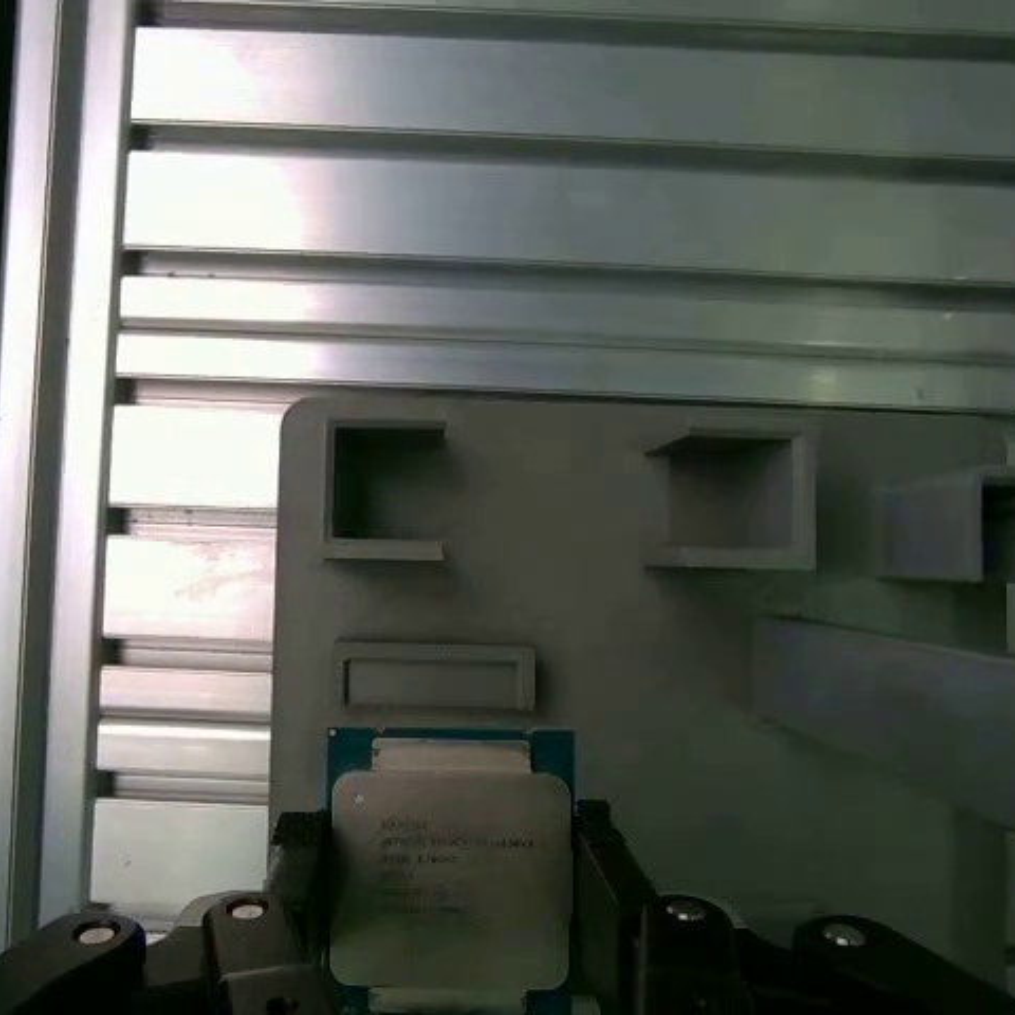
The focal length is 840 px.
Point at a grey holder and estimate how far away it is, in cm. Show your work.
Pixel: (997, 523)
Edge pixels: (979, 468), (979, 582)
Span in pixels = 582 - 468 = 114 px
Real span ~ 2.9 cm
Distance from the camera = focal length * real span / span in pixels = 840 * 2.9 / 114 = 21.4 cm
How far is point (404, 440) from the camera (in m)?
0.236
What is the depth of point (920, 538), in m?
0.228
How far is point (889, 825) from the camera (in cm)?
24.6
